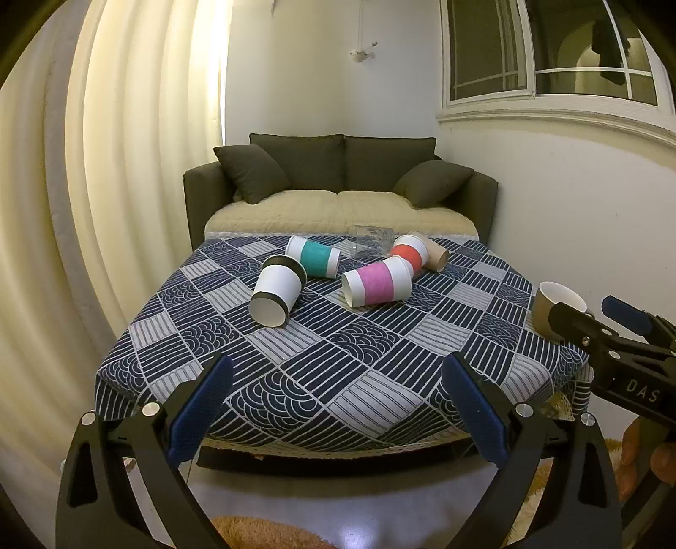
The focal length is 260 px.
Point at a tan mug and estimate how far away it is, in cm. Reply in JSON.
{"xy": [550, 290], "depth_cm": 34.2}
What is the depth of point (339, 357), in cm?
30.7
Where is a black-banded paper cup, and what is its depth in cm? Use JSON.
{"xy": [282, 277], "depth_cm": 36.4}
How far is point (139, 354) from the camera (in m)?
0.274
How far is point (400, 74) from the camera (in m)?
1.222
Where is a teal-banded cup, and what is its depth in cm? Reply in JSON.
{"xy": [317, 258], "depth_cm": 45.1}
